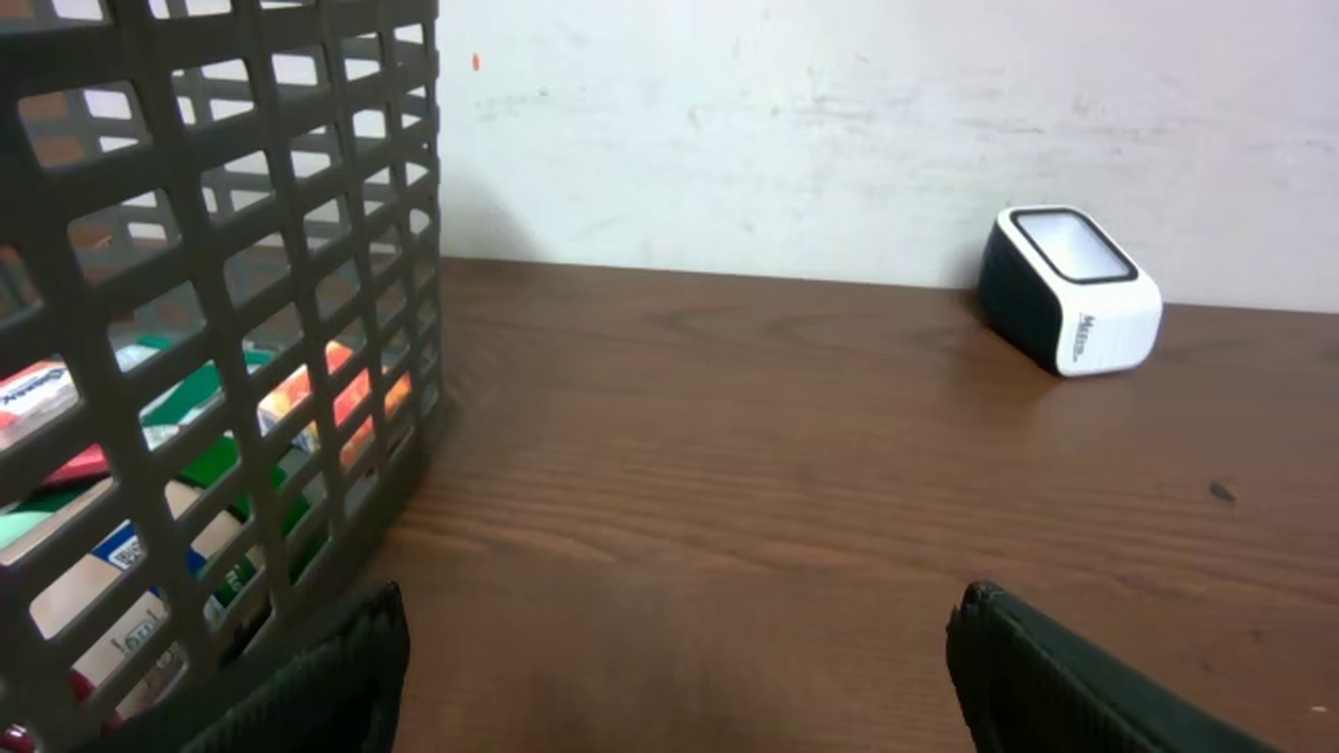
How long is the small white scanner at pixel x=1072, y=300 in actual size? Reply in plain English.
At its longest, the small white scanner at pixel x=1072, y=300 measures roughly 14.2cm.
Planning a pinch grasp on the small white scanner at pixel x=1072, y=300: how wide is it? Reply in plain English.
The width across the small white scanner at pixel x=1072, y=300 works out to 10.0cm.
